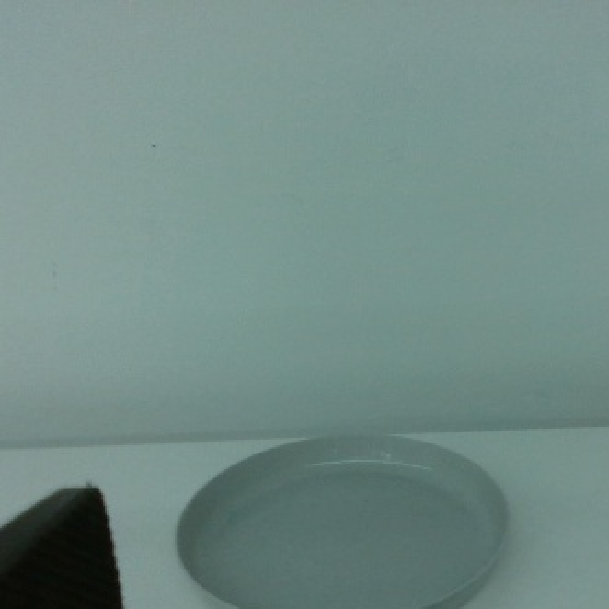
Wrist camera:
- the grey bowl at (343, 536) z-depth: 50 centimeters
- the grey bowl lateral offset from the jaws: left by 5 centimeters
